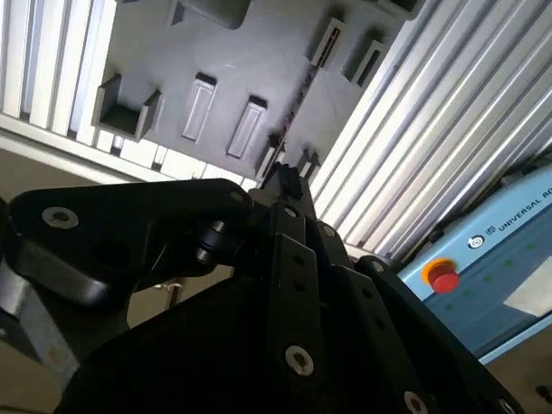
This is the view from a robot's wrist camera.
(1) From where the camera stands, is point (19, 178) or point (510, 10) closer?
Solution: point (510, 10)
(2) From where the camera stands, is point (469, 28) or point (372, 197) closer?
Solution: point (469, 28)
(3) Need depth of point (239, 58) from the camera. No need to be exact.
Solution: around 29 cm
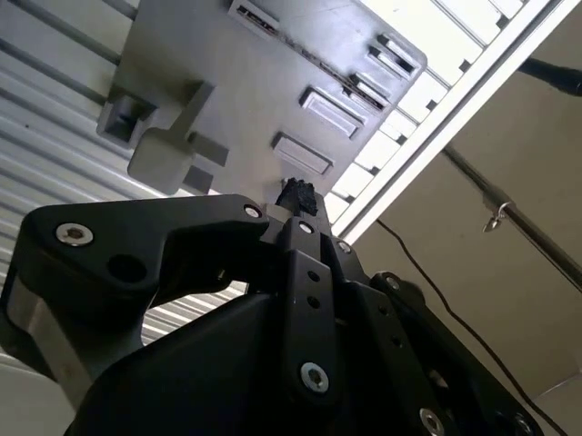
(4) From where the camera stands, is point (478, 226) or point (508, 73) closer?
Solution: point (508, 73)
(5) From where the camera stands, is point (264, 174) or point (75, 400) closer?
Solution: point (75, 400)
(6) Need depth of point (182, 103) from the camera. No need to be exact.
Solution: around 31 cm
